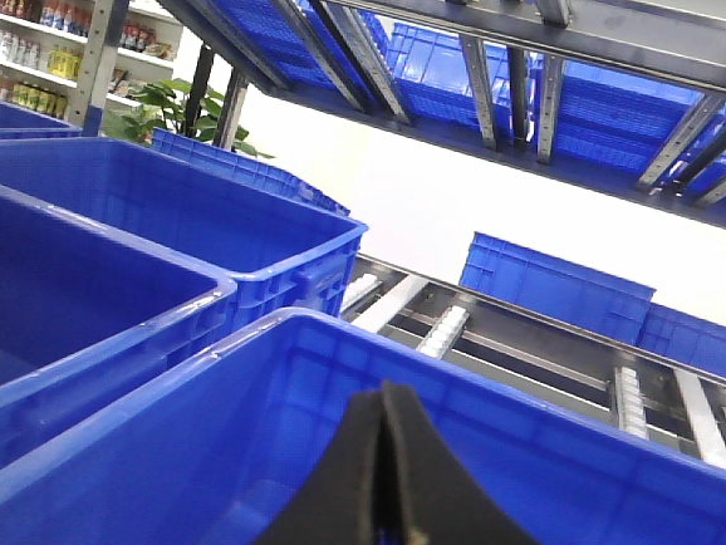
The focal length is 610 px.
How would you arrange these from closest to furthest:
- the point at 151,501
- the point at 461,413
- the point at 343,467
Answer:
the point at 343,467 → the point at 151,501 → the point at 461,413

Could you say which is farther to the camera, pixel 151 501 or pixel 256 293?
pixel 256 293

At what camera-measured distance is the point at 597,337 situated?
3.264 feet

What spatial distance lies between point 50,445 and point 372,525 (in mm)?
229

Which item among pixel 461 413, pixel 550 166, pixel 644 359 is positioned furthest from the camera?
pixel 550 166

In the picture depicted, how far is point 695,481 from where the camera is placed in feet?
1.265

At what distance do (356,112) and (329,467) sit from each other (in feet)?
4.487

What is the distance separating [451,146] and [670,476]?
3.348 feet

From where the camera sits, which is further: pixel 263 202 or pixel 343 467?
pixel 263 202

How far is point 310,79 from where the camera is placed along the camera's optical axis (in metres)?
1.417

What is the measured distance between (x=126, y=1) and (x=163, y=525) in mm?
1304

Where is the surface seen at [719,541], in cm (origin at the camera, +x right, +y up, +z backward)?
(22.6, -17.1, -38.9)

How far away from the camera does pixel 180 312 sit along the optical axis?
1.343 feet

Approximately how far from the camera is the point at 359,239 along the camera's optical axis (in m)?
0.697

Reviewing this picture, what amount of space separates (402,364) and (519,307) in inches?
25.88

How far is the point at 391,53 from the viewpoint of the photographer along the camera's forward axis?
3.938 ft

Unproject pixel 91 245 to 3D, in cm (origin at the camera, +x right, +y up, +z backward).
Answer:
(-21.8, 2.2, -50.4)

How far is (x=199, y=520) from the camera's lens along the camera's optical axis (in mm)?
419

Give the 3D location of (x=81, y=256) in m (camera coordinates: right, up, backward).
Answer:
(-0.229, 0.013, -0.510)

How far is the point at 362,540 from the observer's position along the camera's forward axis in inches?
2.73

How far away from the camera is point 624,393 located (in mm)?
874

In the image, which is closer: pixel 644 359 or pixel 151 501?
pixel 151 501

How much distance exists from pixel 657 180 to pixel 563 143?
0.624ft
